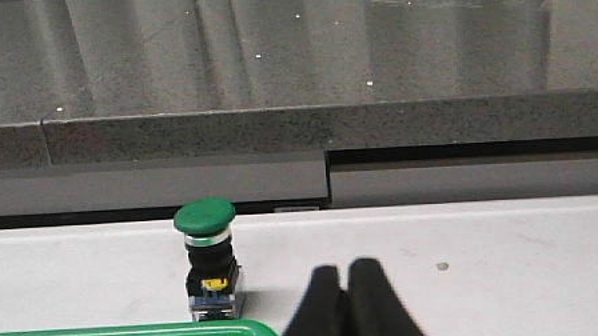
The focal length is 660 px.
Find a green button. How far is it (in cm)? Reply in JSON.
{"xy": [208, 215], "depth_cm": 41.3}
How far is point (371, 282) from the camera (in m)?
0.103
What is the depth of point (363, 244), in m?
0.509
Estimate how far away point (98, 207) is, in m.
0.575
